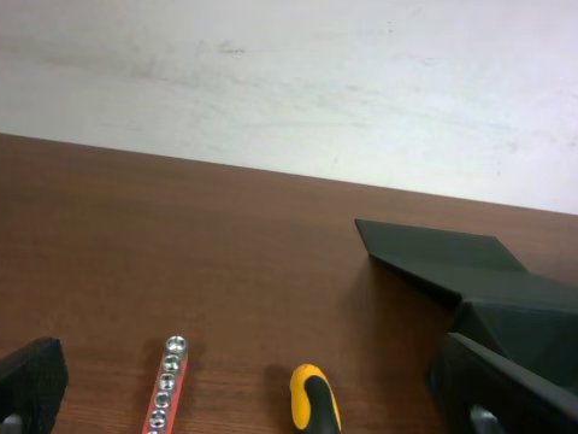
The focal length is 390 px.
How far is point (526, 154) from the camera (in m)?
0.617
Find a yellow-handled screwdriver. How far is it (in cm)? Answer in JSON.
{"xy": [314, 404], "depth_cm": 24.3}
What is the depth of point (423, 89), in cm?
57.0
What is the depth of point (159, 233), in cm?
43.4
